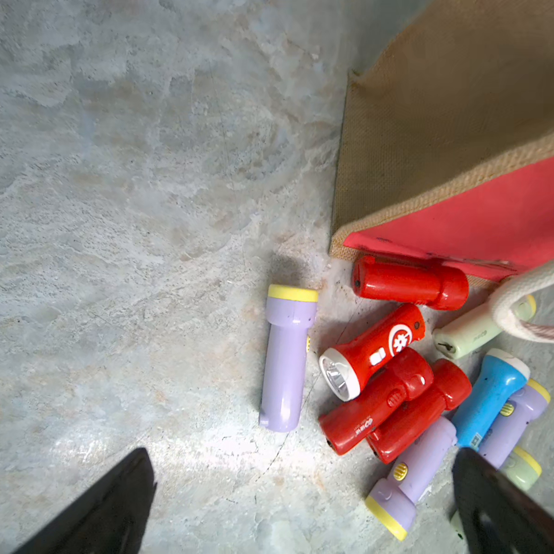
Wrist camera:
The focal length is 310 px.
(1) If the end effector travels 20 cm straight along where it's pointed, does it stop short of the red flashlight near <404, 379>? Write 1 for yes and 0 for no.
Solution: 0
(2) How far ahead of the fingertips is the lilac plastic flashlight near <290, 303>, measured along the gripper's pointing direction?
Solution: 16.2 cm.
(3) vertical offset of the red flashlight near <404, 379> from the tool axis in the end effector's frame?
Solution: 12.9 cm down.
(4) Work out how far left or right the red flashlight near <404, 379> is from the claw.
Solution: 10.1 cm to the right.
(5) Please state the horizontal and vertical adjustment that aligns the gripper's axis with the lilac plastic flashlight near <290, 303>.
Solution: 0.9 cm to the left; 4.4 cm down.
